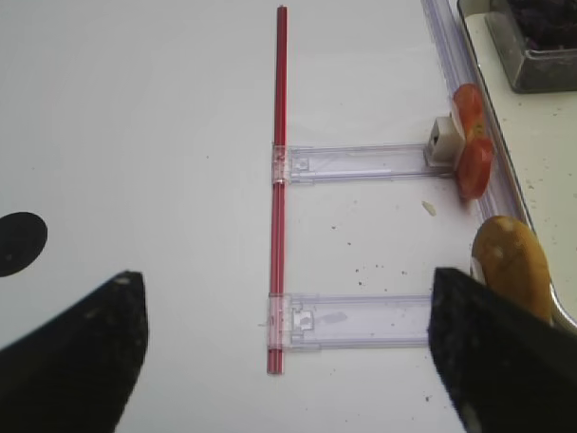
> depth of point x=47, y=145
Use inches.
approximately 17.5 inches
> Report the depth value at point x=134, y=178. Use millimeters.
approximately 415 millimeters
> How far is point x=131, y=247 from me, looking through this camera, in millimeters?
approximately 380 millimeters
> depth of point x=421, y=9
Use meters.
approximately 0.505 meters
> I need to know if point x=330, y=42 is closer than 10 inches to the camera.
no
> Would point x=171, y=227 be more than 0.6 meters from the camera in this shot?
no
